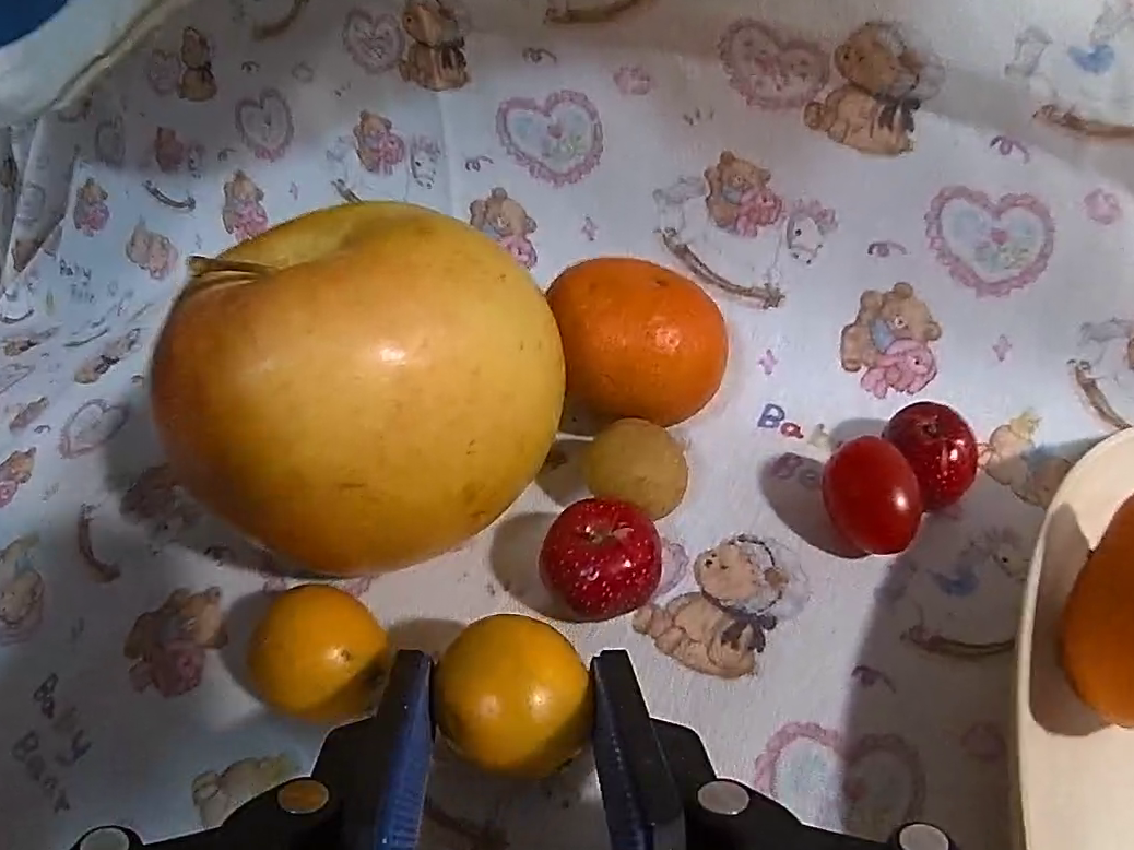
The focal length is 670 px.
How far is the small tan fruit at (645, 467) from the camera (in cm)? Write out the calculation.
True size ≈ 2.4 cm
Edge pixels: (589, 446), (687, 484)
Apparent size = √((687 - 589)² + (484 - 446)²) = 105 px
Depth = focal length × true size / apparent size = 670 × 2.4 / 105 = 15.3 cm
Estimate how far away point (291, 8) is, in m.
0.184
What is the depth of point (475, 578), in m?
0.153
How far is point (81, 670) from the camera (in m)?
0.148
